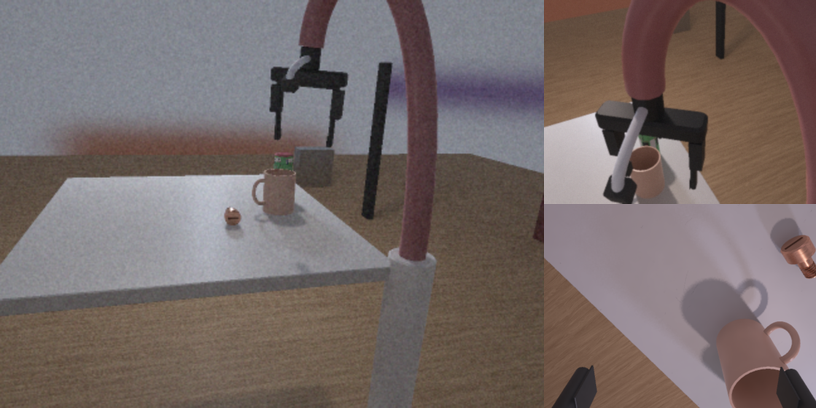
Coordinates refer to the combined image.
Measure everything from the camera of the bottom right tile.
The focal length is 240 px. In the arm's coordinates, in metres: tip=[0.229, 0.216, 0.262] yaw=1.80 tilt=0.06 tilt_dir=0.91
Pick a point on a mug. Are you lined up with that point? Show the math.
Mug: pixel (749, 355)
Where the gripper would land: (681, 267)
Gap right in the image ≈ 0.080 m
Gap up in the image ≈ -0.088 m
Image right, in the arm's axes = (cos(yaw), sin(yaw)) = (cos(1.80), sin(1.80)) = (-0.227, 0.974)
Image up, in the arm's axes = (-sin(yaw), cos(yaw)) = (-0.974, -0.227)
Move = gap right · image right + gap up · image up = 0.080 · (-0.227, 0.974) + (-0.088) · (-0.974, -0.227) = (0.068, 0.098) m
Target = tip + move = (0.229, 0.216) + (0.068, 0.098) = (0.297, 0.314) m
Distance to move = √(0.068² + 0.098²) = 0.119 m
Lined up (within 0.02 m)? 0.119 ≥ 0.02, so no
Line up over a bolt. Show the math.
Bolt: pixel (800, 255)
Where the gripper would land: (681, 267)
Gap right in the image ≈ 0.147 m
Gap up in the image ≈ 0.027 m
Image right, in the arm's axes = (cos(yaw), sin(yaw)) = (cos(1.80), sin(1.80)) = (-0.227, 0.974)
Image up, in the arm's axes = (-sin(yaw), cos(yaw)) = (-0.974, -0.227)
Move = gap right · image right + gap up · image up = 0.147 · (-0.227, 0.974) + 0.027 · (-0.974, -0.227) = (-0.060, 0.137) m
Target = tip + move = (0.229, 0.216) + (-0.060, 0.137) = (0.169, 0.353) m
Distance to move = √((-0.060)² + 0.137²) = 0.150 m
Lined up before the move (within 0.02 m)? 0.150 ≥ 0.02, so no
